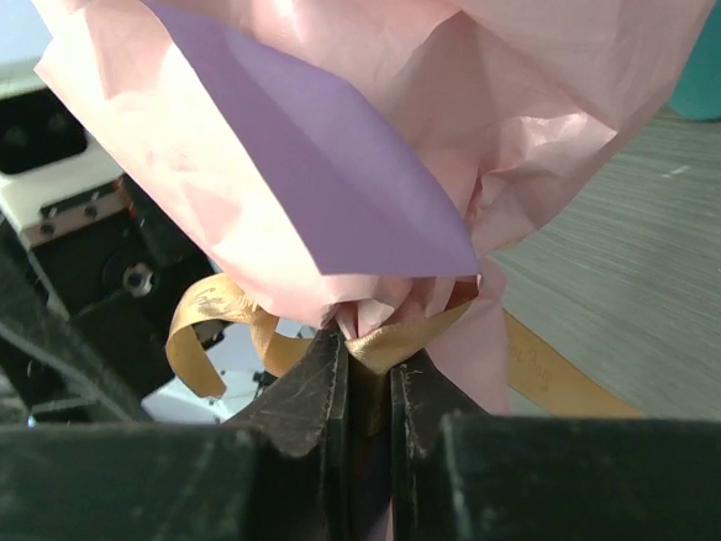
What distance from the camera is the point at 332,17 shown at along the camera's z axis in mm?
111

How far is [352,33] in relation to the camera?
0.364 feet

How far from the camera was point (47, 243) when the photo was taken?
246 mm

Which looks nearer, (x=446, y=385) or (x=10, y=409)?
(x=446, y=385)

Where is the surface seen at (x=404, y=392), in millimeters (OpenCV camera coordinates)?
(7, 20, 89)

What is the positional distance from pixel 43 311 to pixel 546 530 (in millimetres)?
227

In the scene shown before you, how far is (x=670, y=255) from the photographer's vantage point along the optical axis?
42.9 cm

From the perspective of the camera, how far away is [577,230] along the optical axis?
0.526 m

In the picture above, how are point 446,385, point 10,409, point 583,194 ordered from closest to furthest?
1. point 446,385
2. point 583,194
3. point 10,409

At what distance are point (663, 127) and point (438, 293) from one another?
0.490 metres

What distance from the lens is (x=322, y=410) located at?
0.080 meters

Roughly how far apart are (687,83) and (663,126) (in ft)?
0.240

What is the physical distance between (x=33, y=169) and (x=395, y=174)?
21.1 centimetres

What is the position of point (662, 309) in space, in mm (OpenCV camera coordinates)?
(242, 31, 415)

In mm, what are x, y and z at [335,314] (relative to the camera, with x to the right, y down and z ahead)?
(-5, 9, 110)

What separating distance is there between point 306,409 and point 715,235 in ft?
1.428

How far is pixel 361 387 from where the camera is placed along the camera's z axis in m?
0.092

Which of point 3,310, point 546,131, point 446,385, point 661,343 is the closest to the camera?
point 446,385

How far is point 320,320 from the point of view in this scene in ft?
0.362

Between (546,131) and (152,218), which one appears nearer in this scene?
(546,131)

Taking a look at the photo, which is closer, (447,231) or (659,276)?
(447,231)

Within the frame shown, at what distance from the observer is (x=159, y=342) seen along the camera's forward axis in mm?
260

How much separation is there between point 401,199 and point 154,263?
200 mm
